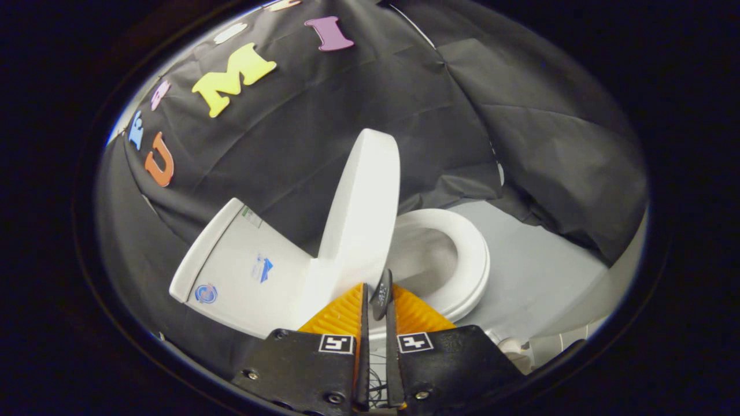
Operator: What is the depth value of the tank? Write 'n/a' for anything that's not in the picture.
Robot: 324 millimetres
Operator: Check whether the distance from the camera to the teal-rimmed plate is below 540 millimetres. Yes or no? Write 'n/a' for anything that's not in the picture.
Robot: n/a
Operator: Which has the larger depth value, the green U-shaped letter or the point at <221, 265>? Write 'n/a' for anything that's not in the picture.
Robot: n/a
